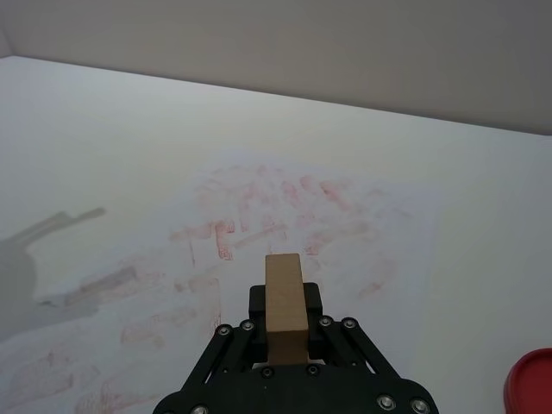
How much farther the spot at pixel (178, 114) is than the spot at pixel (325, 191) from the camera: 0.132 metres.
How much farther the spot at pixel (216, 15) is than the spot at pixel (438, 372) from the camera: 0.268 metres.
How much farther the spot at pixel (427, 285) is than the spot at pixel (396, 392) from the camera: 0.109 metres.
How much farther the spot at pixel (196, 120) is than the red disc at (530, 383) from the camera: 0.250 metres.
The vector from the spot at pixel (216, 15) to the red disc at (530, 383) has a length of 0.476 metres.
